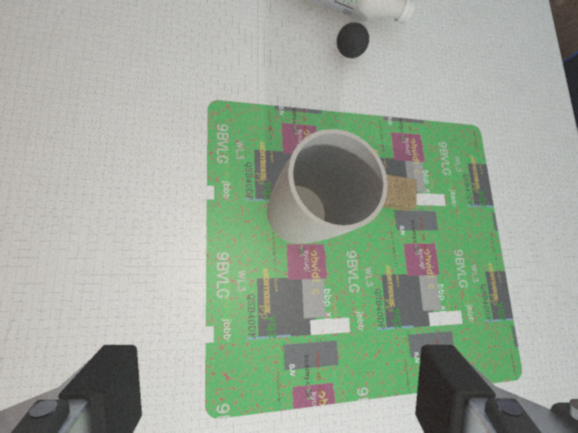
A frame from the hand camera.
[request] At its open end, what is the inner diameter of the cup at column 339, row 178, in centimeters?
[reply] 8 cm.
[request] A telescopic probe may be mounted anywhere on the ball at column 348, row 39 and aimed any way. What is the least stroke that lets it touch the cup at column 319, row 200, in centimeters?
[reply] 18 cm.
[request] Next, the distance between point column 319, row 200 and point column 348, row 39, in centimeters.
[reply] 21 cm.
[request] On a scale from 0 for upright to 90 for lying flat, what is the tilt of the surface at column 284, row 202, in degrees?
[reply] 2 deg.
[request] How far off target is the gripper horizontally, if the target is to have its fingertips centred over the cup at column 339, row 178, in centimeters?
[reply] 15 cm.
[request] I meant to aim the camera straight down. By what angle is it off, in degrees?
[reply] 20 deg.
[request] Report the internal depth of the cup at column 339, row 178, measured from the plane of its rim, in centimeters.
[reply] 12 cm.
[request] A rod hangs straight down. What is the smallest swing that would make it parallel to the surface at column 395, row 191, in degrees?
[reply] 90 deg.
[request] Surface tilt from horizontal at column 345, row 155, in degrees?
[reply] 89 deg.
